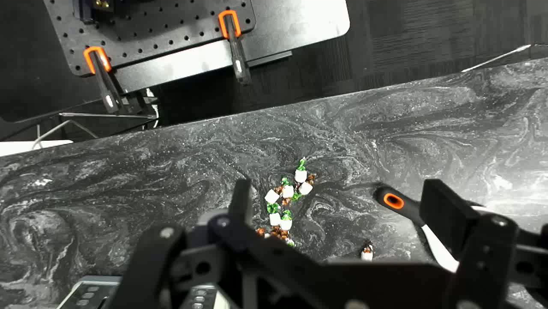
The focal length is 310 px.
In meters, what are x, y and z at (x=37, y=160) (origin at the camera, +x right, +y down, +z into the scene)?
(-0.446, 0.010, 0.587)

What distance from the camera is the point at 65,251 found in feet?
2.03

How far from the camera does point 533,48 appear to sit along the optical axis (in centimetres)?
146.4

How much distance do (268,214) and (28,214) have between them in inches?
18.14

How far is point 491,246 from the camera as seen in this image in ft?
0.31

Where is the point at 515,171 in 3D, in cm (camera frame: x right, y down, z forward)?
(49.1, 3.4, 64.6)

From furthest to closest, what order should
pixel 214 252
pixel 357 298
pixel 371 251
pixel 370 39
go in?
pixel 370 39 → pixel 371 251 → pixel 214 252 → pixel 357 298

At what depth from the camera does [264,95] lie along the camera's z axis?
57.33 inches

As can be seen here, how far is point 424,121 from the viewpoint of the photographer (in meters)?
0.61

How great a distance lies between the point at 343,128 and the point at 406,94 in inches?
5.34

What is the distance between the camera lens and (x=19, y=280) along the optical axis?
2.058 feet

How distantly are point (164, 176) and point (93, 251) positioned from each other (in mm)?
210

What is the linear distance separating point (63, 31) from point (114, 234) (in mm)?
386

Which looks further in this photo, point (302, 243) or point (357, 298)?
point (302, 243)

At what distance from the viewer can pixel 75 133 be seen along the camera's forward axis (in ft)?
4.49

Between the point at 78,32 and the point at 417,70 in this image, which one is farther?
the point at 417,70

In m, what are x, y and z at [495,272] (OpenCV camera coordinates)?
(0.058, 0.031, 0.083)

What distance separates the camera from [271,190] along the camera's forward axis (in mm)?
615

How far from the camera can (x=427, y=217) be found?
15.5cm

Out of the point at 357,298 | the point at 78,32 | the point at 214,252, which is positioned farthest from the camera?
the point at 78,32

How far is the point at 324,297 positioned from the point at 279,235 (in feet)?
1.89

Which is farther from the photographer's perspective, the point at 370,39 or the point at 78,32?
the point at 370,39

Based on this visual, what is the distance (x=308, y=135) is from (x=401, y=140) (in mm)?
186
